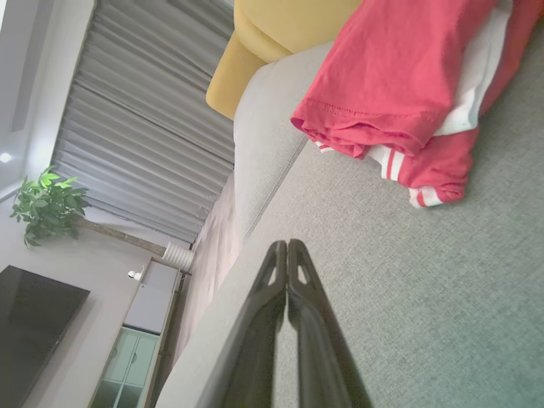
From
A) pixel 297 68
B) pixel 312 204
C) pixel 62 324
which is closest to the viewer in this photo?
pixel 312 204

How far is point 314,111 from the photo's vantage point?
0.752 feet

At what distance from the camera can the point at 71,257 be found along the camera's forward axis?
9.565 ft

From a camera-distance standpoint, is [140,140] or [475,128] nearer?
[475,128]

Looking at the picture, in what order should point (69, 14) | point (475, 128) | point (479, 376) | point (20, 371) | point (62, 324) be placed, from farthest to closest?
point (69, 14)
point (62, 324)
point (20, 371)
point (475, 128)
point (479, 376)

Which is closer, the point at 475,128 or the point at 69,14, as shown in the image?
the point at 475,128

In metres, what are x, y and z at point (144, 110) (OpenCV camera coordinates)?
(-1.584, -1.165, 3.617)

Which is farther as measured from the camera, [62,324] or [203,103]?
[203,103]

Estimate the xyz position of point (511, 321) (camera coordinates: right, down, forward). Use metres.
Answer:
(0.101, 0.049, 0.107)

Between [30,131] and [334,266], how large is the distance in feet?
15.039

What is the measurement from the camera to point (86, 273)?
9.303 ft

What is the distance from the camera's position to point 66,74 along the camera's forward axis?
3337 mm

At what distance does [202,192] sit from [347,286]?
4066 millimetres

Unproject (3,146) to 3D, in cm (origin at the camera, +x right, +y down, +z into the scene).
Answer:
(-302.4, -64.9, 319.6)

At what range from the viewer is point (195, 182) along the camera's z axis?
4.040 m

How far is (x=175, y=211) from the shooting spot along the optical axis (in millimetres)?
4189

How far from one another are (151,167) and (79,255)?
145.5cm

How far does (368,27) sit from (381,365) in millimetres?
228

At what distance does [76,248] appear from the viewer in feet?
10.032

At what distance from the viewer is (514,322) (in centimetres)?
10.6

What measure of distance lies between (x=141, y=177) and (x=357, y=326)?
13.858 feet

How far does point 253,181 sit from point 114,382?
2052 mm

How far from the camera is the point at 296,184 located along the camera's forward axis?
1.209ft
